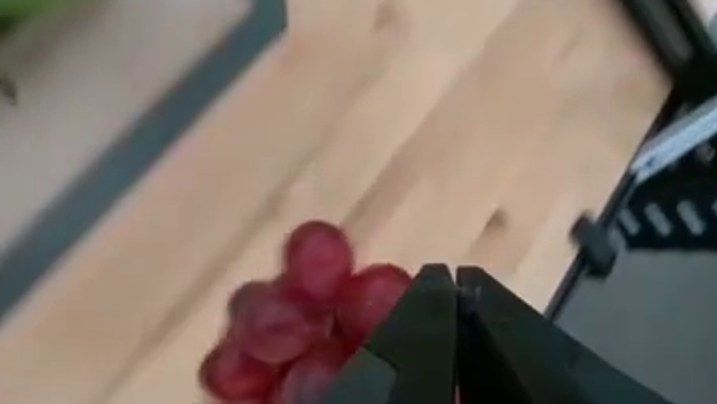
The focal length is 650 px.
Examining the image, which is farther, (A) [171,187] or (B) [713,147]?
(B) [713,147]

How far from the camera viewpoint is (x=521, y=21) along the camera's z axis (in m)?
0.530

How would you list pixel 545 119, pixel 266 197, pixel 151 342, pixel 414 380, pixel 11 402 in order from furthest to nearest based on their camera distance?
pixel 545 119 → pixel 266 197 → pixel 151 342 → pixel 11 402 → pixel 414 380

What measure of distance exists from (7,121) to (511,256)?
353 mm

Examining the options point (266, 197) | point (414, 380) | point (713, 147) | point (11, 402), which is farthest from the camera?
point (713, 147)

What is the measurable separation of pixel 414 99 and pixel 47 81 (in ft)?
0.782

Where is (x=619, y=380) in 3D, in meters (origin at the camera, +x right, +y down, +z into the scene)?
(0.027, 0.019, 0.066)

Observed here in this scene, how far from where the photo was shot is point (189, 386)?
378 mm

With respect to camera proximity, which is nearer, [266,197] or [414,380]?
[414,380]

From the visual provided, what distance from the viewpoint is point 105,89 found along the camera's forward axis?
0.366 m

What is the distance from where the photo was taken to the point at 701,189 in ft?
2.269

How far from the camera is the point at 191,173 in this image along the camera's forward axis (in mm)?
386

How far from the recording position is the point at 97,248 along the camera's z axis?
358 millimetres

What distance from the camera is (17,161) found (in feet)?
1.121

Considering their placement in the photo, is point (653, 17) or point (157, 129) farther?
point (653, 17)

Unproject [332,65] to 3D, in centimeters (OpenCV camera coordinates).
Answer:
(-1.7, -9.2, 43.8)

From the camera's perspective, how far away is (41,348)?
13.47 inches

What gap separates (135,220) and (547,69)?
13.94 inches

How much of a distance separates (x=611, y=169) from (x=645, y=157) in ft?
0.135

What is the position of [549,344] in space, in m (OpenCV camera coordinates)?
(0.023, 0.017, 0.076)

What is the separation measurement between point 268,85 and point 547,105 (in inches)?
9.82

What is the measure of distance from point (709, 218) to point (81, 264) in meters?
0.651

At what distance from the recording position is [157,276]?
0.373 metres
